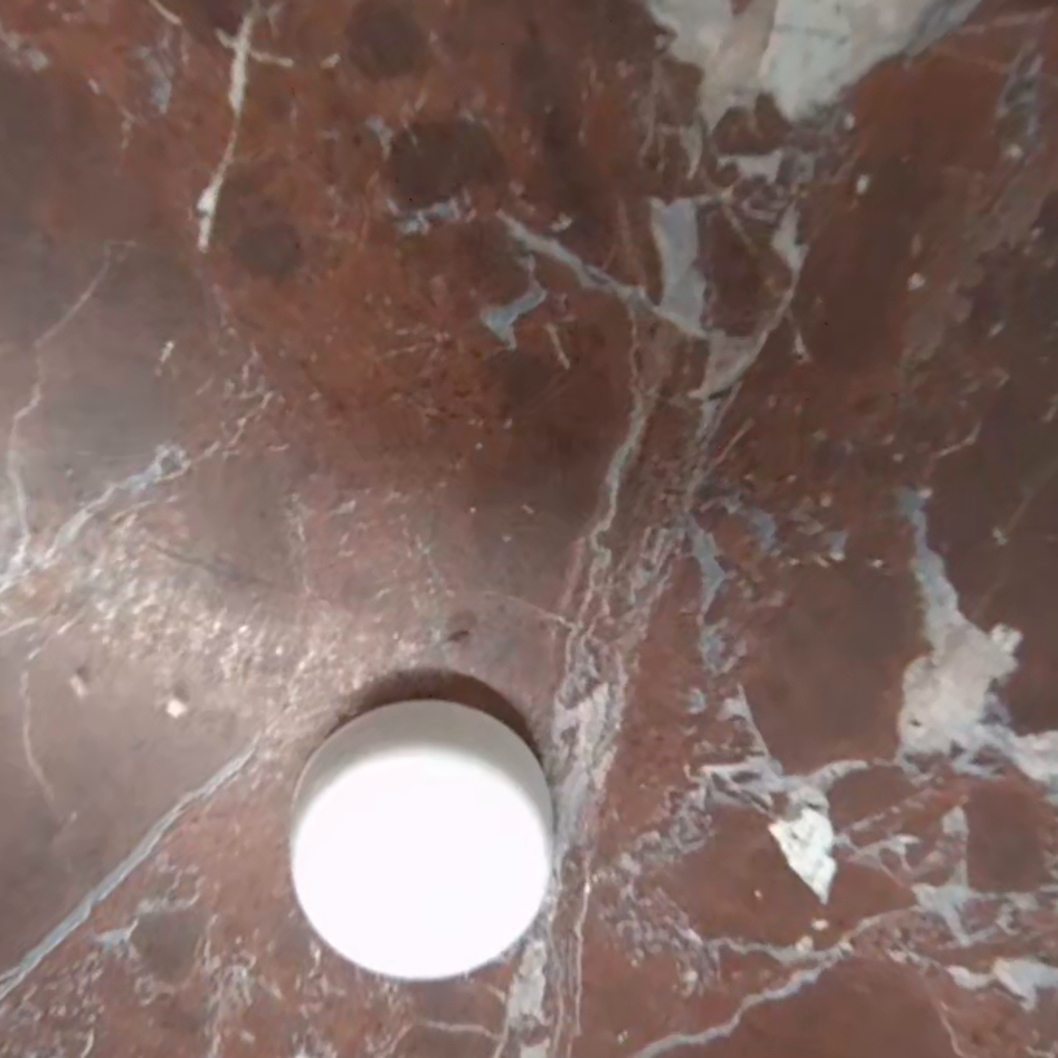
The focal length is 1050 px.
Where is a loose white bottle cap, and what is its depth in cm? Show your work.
Location: (419, 843)
Opposite edges: (421, 701), (421, 979)
Span in the image = 979 - 701 = 278 px
Real span ≈ 4.0 cm
Distance = focal length · real span / span in the image = 1050 · 4.0 / 278 = 15.1 cm
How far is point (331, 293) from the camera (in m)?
0.14
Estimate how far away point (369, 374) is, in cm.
14.6
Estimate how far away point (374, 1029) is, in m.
0.18
